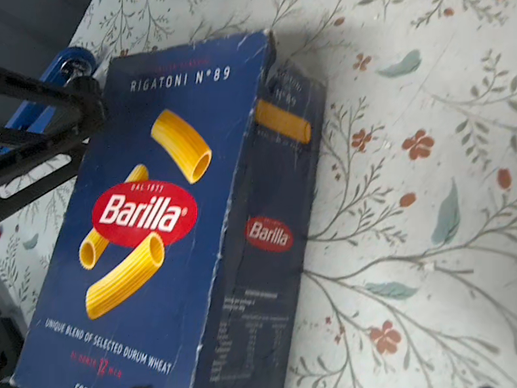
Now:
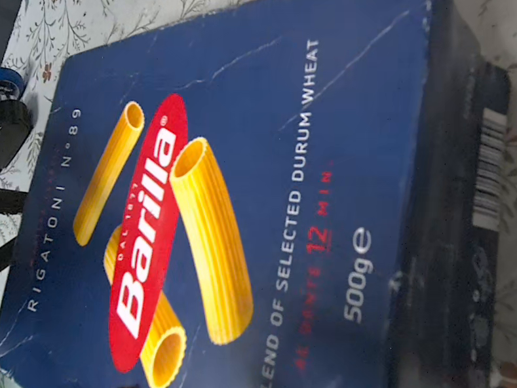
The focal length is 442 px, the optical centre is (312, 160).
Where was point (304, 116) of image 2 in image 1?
moved
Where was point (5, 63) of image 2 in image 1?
[75, 44]
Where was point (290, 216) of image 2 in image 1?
moved
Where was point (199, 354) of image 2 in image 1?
moved
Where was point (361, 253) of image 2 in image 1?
moved
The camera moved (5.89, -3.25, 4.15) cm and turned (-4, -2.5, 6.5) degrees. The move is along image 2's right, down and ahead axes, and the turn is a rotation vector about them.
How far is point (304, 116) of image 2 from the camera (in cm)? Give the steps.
Match in image 1: it moved, so can't triangulate
Depth ≈ 11.6 cm
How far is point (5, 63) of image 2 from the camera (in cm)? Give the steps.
Match in image 1: (75, 44)
Lens distortion: small, but non-square pixels can throw off triangulation
Depth ≈ 46.9 cm
